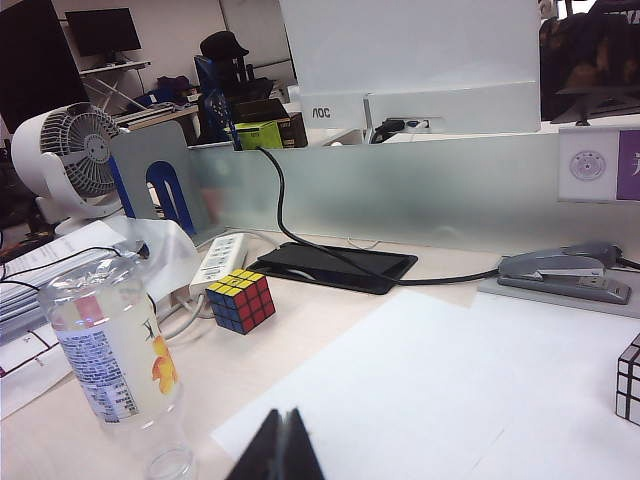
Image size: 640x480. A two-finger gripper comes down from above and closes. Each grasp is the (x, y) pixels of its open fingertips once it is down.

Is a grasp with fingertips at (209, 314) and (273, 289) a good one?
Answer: Yes

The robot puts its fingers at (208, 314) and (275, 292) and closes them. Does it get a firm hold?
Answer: Yes

